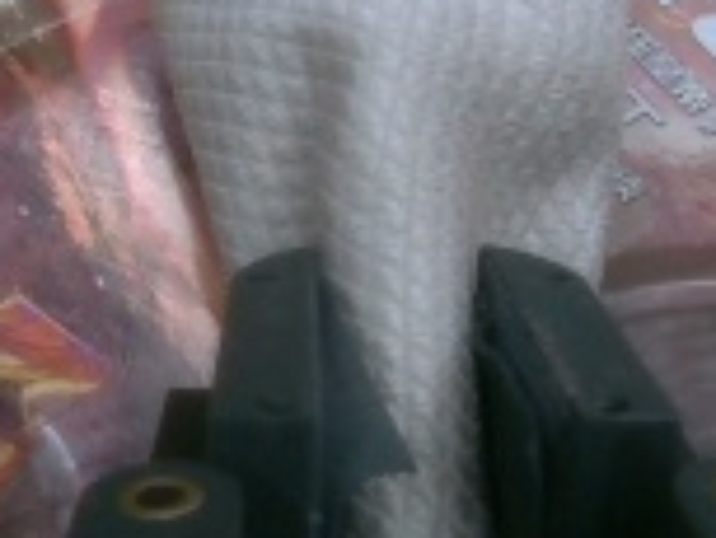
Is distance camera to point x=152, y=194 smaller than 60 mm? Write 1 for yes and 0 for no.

0

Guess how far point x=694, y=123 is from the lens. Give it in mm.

About 139 mm.

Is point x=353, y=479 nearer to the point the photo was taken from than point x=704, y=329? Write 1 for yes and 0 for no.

1

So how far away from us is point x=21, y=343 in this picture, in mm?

About 111 mm.

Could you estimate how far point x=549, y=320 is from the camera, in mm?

About 81 mm.

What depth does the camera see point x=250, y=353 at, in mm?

About 76 mm.

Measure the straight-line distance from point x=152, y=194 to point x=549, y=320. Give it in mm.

About 58 mm.

